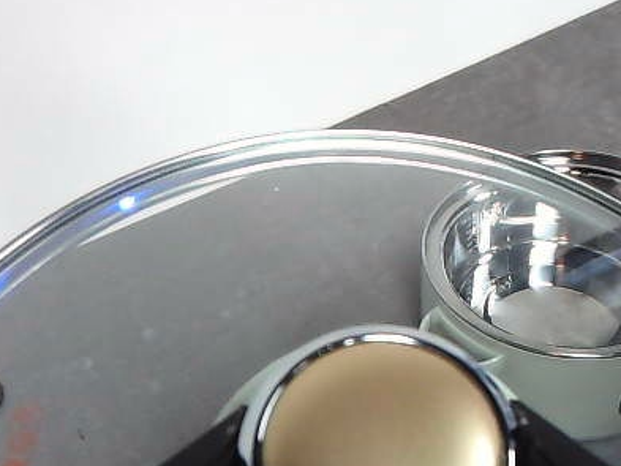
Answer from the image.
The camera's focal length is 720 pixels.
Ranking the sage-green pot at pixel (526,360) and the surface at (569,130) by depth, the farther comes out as the surface at (569,130).
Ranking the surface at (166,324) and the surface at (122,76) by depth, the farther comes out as the surface at (122,76).
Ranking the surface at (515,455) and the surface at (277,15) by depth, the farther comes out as the surface at (277,15).
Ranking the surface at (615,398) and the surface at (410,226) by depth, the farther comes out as the surface at (410,226).
